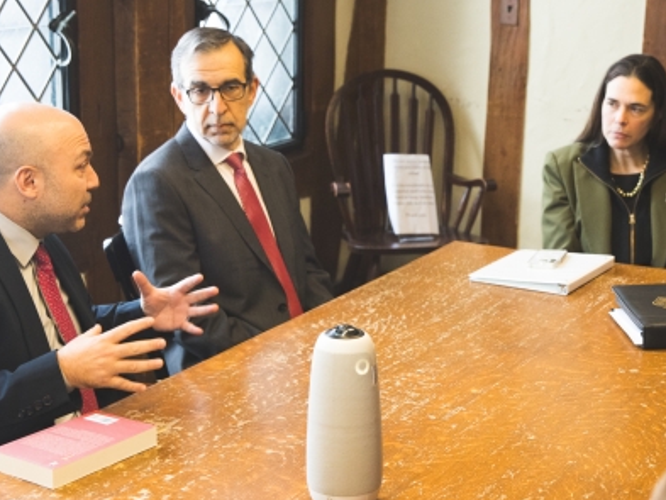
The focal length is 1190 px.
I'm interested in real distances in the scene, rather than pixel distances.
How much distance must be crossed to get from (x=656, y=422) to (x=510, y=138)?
107 inches

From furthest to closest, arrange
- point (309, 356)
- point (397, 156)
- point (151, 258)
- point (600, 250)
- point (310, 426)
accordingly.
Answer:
point (397, 156), point (600, 250), point (151, 258), point (309, 356), point (310, 426)

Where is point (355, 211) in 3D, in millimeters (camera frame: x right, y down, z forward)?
(87, -152, 4655)

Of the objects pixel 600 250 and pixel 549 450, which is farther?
pixel 600 250

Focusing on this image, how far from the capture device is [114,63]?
3.68 meters

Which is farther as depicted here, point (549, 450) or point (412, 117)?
point (412, 117)

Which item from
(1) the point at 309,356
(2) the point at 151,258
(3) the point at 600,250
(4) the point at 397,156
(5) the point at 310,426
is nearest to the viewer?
(5) the point at 310,426

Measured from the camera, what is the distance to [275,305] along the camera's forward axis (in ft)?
10.1

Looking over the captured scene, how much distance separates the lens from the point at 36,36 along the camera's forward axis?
3429mm

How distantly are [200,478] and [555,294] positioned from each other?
4.30 ft

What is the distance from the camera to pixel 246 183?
3116 mm

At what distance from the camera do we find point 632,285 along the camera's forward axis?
2845 mm

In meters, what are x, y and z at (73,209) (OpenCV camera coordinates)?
(-0.52, -0.08, 2.47)

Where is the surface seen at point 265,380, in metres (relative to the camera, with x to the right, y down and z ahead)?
(-0.13, 0.25, 2.29)

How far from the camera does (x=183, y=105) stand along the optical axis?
305 cm

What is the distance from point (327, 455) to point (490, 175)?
320 cm

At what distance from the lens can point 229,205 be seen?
9.91ft

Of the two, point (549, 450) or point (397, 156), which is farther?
point (397, 156)

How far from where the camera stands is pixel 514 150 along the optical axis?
471 cm

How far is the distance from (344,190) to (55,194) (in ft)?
6.68

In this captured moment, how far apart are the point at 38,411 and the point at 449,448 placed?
75 centimetres

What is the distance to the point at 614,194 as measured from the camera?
348 centimetres

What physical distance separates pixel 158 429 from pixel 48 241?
717 millimetres
